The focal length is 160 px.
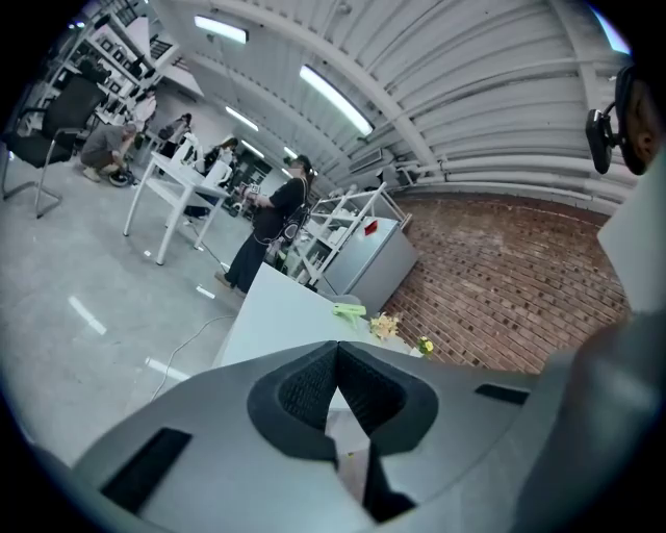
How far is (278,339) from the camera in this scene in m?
0.338

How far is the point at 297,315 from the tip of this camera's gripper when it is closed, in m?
0.428

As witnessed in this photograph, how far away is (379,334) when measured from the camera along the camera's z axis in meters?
0.816

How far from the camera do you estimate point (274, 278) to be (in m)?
0.637

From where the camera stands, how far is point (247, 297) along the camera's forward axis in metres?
0.397

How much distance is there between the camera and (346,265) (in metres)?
1.564

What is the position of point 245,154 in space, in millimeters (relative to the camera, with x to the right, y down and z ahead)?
(-2900, -3544, 4073)

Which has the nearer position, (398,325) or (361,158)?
(398,325)

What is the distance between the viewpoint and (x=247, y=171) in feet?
13.921

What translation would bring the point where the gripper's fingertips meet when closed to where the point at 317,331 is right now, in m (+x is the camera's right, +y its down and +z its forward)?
(-0.064, 0.171, 0.386)

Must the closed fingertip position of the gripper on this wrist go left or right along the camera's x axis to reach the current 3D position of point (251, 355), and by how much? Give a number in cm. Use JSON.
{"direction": "left", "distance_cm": 16.3}

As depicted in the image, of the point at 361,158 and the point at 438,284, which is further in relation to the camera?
the point at 361,158

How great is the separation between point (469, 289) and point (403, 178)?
1.994 meters

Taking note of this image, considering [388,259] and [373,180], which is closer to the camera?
[388,259]

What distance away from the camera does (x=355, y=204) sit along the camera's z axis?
8.358 ft

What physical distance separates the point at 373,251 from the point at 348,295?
1.444 ft

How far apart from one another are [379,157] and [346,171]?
1.780 meters

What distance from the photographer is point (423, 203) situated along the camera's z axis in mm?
2071

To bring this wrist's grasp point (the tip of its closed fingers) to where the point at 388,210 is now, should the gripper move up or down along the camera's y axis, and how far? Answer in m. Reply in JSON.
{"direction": "up", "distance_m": 0.765}

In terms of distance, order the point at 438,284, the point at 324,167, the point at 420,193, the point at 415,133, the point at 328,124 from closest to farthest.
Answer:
the point at 438,284
the point at 415,133
the point at 420,193
the point at 328,124
the point at 324,167

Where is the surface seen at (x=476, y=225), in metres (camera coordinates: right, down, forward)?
(1.463, -0.402, 1.284)

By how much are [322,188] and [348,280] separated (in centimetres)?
432.0

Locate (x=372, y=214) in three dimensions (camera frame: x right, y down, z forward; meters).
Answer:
(0.456, -0.604, 1.857)

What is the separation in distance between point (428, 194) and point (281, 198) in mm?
2137

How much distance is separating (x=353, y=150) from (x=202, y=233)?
318.0 cm

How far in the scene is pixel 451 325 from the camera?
1.075 m

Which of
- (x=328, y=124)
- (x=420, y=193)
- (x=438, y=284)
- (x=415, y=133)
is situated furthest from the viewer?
(x=328, y=124)
